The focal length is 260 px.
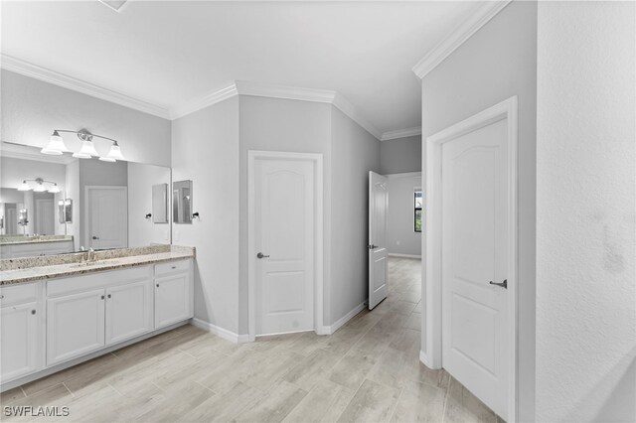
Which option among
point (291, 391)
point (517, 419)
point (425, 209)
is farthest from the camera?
point (425, 209)

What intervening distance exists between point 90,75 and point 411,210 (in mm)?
8125

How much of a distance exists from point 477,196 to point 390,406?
165 cm

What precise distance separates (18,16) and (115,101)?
4.06ft

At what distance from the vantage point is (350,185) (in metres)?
3.44

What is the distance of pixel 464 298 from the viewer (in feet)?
6.75

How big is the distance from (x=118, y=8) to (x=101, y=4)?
0.30 feet

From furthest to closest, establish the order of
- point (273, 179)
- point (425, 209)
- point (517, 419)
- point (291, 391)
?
point (273, 179) > point (425, 209) > point (291, 391) > point (517, 419)

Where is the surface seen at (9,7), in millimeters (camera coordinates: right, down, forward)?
(-2047, -1355, 1715)

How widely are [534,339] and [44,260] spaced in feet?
13.2

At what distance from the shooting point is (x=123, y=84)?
109 inches

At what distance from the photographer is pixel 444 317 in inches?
89.0

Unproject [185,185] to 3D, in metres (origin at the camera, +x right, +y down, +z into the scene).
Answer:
(-1.69, -0.33, 3.29)

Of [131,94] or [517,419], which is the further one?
[131,94]

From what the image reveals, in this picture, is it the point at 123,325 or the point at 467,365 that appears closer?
the point at 467,365

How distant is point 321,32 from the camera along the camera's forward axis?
1988mm

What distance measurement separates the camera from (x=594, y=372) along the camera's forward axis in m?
0.89

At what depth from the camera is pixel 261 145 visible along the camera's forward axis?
2.86 metres

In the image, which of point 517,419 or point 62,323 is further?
point 62,323

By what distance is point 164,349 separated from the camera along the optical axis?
2.66 meters

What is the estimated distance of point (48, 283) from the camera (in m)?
2.15

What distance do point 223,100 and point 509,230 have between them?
2962 mm

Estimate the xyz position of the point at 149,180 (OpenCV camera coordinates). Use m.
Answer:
(-2.17, -0.40, 3.33)
